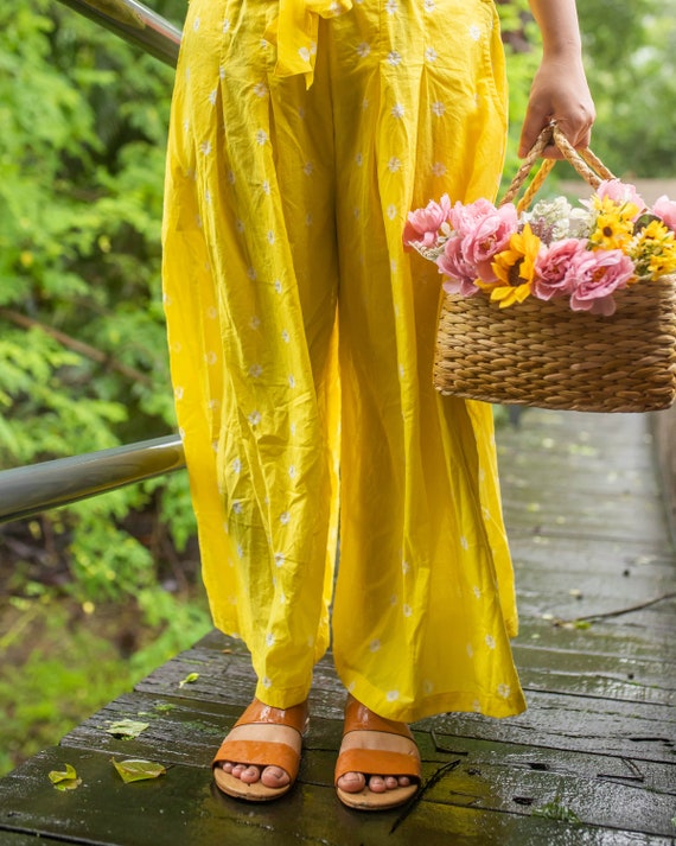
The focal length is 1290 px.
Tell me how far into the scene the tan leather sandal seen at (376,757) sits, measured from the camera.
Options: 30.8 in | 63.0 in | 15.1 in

63.0 in

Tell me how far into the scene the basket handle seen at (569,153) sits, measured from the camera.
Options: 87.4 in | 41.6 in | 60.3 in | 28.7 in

60.3 in

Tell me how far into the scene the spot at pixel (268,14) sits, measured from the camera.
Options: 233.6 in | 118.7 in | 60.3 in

60.3 in

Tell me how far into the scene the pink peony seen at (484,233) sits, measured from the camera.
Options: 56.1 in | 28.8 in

56.1 in

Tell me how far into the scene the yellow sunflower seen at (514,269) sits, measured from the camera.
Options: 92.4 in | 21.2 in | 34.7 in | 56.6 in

56.6 in

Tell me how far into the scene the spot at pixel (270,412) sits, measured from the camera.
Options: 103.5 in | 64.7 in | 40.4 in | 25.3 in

64.7 in

